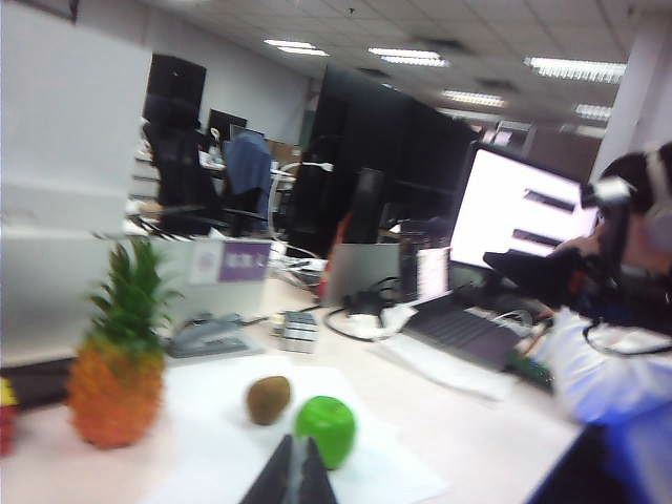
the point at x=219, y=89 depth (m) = 5.6
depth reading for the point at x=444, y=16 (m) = 3.7
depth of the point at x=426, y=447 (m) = 0.7
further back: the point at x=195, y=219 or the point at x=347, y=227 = point at x=195, y=219
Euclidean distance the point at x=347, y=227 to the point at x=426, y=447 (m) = 0.7
